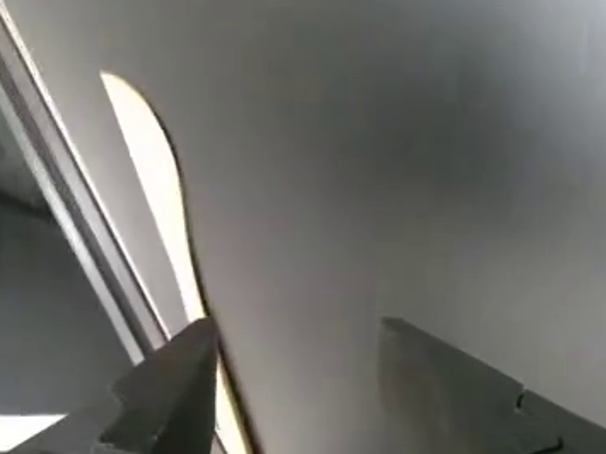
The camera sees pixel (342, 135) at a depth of 17.7 cm.
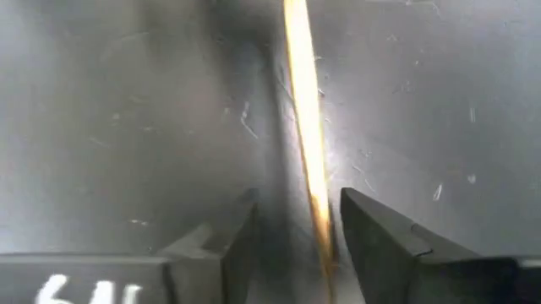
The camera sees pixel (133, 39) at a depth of 14.4 cm.
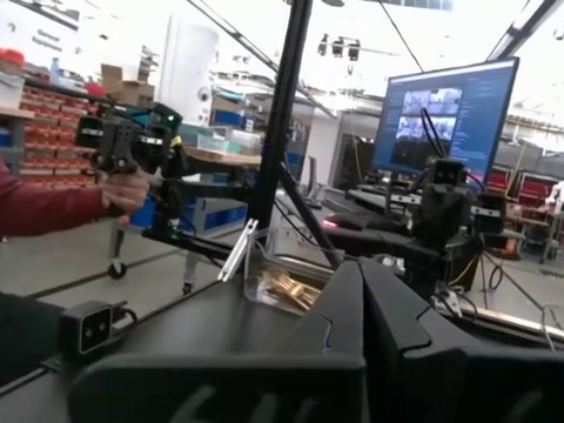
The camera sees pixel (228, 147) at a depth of 250.3 cm.
